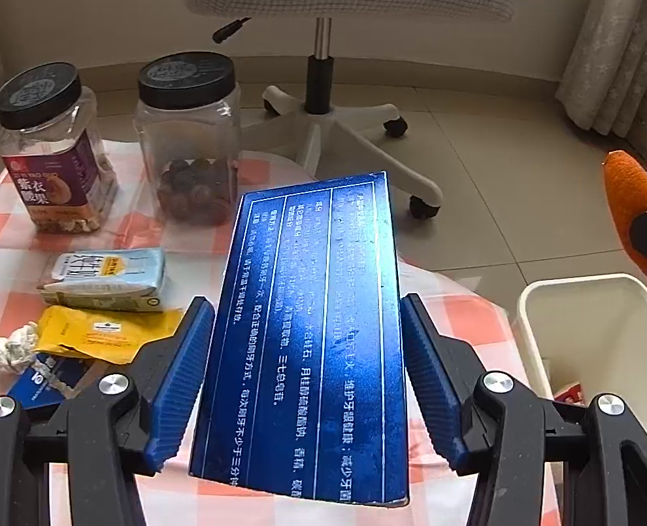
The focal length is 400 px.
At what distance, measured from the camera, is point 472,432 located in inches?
2.80

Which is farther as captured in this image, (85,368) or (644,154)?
(644,154)

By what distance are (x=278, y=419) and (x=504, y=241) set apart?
828 millimetres

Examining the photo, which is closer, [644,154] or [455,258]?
[455,258]

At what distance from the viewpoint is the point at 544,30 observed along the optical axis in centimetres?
110.4

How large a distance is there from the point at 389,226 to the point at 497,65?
1.416m

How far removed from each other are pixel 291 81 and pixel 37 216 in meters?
1.006

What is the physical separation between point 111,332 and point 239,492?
0.163 meters

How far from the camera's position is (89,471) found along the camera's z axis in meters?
0.054

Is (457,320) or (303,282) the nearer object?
(303,282)

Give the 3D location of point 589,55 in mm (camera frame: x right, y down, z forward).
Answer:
(892, -637, 981)

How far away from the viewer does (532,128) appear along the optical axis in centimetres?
115.4

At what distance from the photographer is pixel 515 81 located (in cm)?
125.0

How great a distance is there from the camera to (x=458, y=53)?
117.7cm

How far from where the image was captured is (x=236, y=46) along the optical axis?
1.084 metres

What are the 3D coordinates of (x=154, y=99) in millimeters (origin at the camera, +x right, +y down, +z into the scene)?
(-146, -138, 304)

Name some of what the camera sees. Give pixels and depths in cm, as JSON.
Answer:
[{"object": "blue box", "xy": [307, 335], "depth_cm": 10.9}]

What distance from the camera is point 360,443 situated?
0.087 metres
